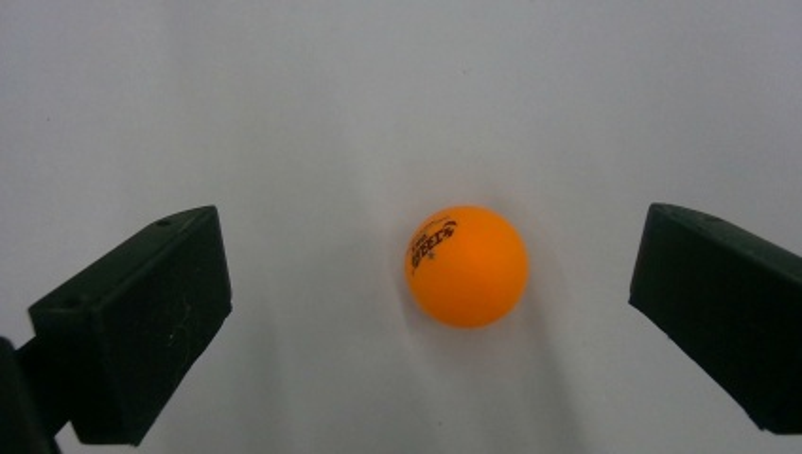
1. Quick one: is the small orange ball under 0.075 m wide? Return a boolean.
true
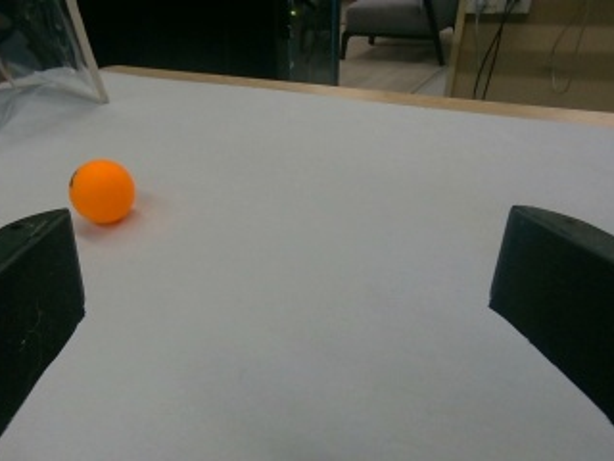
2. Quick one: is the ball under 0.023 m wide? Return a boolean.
false
